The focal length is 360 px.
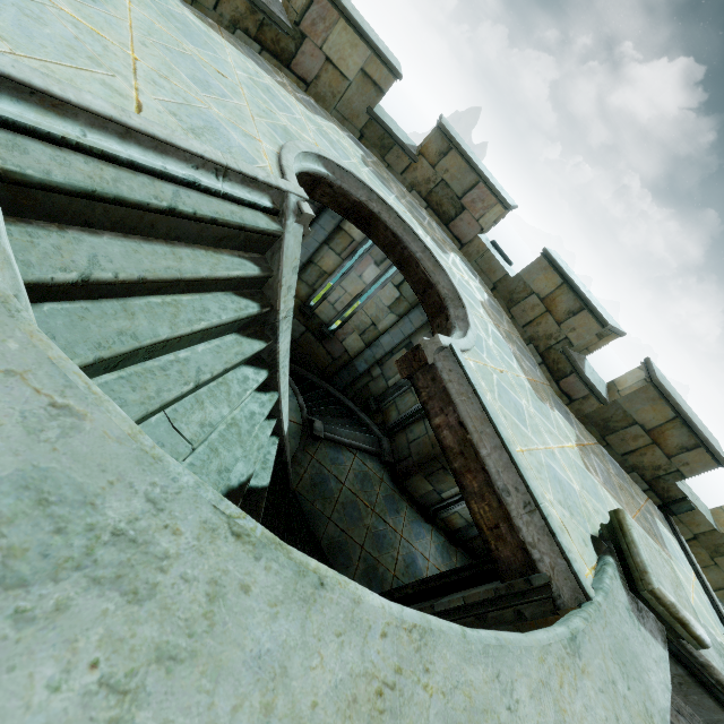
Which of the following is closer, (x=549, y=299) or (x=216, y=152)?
(x=216, y=152)

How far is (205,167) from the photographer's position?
2.83 m

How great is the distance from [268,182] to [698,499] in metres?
10.1

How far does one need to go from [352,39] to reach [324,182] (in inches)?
130

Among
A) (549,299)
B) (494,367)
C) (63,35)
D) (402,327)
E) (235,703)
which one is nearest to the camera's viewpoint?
(235,703)

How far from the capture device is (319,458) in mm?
8023

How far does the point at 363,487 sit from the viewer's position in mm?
8453

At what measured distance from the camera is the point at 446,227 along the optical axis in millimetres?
8781

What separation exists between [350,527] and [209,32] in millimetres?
8567

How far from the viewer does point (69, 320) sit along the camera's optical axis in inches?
85.4

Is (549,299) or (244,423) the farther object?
(549,299)

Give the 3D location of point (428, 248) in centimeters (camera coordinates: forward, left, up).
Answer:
(641, -117, 201)

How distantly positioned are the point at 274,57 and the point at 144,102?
4.90m

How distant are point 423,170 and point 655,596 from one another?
836cm

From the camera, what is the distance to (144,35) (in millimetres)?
3451

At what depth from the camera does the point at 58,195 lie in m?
2.07

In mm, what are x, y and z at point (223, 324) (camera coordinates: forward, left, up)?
(3131, 1199, 328)

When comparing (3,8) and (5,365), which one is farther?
(3,8)

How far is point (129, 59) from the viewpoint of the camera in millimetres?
2992

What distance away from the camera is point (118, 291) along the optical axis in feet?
7.97

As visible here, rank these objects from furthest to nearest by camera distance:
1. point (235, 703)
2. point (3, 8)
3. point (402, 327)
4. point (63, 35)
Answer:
point (402, 327)
point (63, 35)
point (3, 8)
point (235, 703)

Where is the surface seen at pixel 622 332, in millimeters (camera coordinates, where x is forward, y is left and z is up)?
(6859, -4941, 568)

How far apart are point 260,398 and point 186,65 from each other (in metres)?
3.55
